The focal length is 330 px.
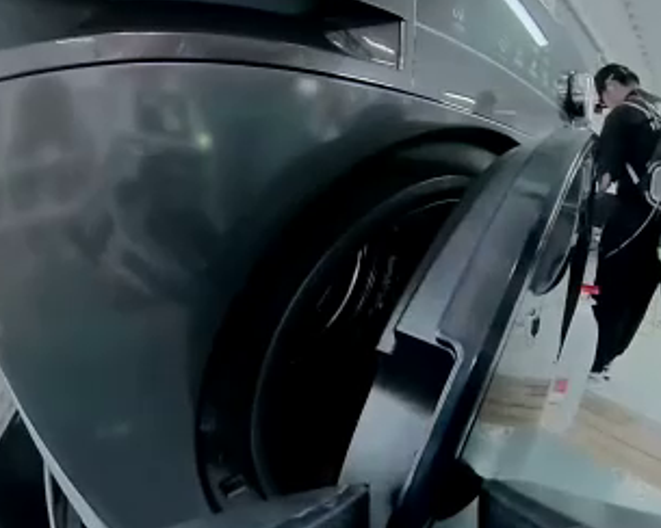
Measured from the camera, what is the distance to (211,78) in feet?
0.422

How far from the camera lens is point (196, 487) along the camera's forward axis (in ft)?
0.544

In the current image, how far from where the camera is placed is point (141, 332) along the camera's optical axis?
139mm

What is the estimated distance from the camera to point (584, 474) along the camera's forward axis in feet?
1.823

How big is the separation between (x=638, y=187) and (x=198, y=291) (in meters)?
1.703

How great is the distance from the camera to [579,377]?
731 millimetres

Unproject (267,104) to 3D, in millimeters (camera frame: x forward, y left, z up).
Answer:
(142, 29, 68)

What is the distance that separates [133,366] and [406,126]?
182 mm

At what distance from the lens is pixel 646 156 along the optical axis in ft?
3.192

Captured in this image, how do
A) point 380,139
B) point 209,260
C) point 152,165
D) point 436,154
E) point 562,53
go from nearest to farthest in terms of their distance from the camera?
point 152,165 → point 209,260 → point 380,139 → point 436,154 → point 562,53

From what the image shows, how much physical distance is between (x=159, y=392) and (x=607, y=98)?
6.121ft

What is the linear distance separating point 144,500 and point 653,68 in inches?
216.18

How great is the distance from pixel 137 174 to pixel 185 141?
0.022m

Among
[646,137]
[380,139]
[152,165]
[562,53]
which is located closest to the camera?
[152,165]

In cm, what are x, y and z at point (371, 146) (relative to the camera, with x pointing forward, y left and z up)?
(17.3, -2.0, 6.3)

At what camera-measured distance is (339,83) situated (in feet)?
0.505

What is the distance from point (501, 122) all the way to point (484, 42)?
0.060 meters

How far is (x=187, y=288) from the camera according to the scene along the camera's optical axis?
0.146 metres

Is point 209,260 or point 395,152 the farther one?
point 395,152

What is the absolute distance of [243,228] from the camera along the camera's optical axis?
0.152m

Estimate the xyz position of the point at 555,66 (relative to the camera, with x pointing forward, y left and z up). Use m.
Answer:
(0.256, -0.203, 0.207)

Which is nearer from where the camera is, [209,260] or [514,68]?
[209,260]
